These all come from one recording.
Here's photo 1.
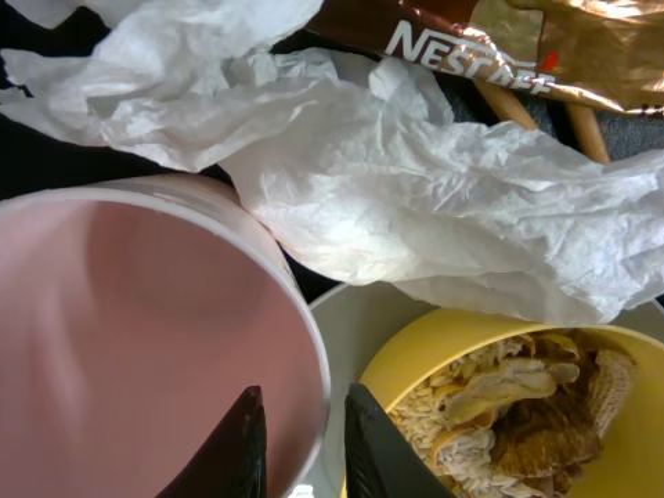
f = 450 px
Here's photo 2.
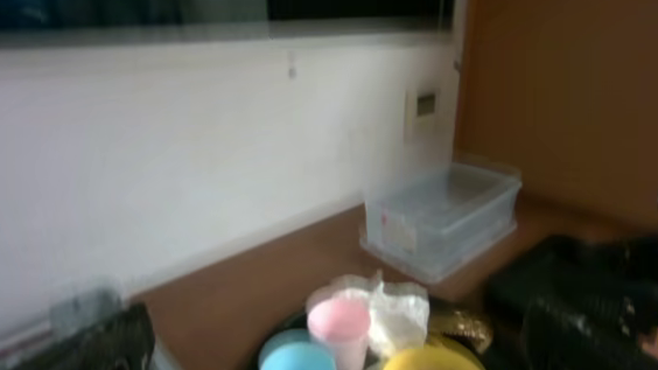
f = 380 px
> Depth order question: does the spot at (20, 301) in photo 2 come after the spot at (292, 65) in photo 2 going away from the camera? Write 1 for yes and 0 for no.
0
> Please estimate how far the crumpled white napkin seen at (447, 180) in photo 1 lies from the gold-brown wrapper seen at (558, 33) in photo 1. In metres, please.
0.069
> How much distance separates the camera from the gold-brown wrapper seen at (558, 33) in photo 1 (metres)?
0.120
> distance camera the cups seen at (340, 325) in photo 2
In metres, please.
0.472
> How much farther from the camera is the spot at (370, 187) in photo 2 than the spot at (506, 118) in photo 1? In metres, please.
0.778
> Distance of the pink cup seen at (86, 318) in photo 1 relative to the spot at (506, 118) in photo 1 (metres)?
0.143
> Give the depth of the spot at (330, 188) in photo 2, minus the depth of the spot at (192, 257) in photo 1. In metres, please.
0.706
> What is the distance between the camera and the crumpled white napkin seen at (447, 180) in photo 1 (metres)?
0.082
